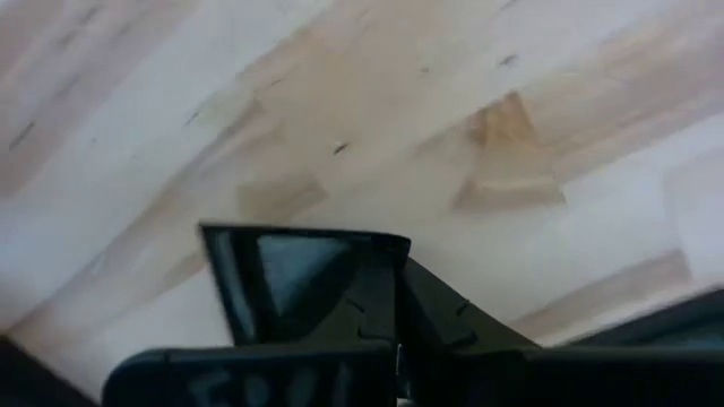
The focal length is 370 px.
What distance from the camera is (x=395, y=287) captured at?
83 millimetres

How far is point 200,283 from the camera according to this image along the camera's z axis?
13.8cm

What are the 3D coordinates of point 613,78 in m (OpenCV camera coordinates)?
(0.068, -0.035, 0.099)

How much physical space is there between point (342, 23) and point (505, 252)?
89mm

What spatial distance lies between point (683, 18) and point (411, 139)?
0.243 ft

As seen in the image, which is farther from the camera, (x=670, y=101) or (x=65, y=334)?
(x=65, y=334)

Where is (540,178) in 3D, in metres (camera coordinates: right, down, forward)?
(0.054, -0.009, 0.113)

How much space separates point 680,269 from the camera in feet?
0.411

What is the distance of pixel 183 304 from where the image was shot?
0.473 feet

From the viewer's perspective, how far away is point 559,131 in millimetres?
106

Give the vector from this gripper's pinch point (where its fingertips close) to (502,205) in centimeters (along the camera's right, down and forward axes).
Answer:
(3.4, -2.0, 0.8)

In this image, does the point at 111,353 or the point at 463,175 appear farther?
the point at 111,353

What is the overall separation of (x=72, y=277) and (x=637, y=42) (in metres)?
0.202

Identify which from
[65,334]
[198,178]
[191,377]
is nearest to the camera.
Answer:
[191,377]

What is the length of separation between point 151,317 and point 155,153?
0.073 m

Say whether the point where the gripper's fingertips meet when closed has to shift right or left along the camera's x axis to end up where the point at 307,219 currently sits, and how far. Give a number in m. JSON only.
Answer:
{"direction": "left", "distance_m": 0.030}

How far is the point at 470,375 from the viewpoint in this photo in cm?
5.1

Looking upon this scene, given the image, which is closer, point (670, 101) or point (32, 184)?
point (670, 101)

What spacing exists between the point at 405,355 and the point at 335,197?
0.054 metres

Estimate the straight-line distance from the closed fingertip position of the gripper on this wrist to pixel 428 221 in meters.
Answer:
0.022

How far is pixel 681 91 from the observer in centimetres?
9.9

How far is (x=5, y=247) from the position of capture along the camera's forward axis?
135 mm

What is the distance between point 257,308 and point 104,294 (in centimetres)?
6.8

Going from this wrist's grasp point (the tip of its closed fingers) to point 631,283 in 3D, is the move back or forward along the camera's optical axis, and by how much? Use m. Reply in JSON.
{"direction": "forward", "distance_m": 0.020}

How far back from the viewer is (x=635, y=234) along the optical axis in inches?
4.73

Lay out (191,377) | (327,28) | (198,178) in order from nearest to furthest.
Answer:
(191,377)
(327,28)
(198,178)

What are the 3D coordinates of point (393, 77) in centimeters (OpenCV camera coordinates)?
(0.8, -3.6, 10.1)
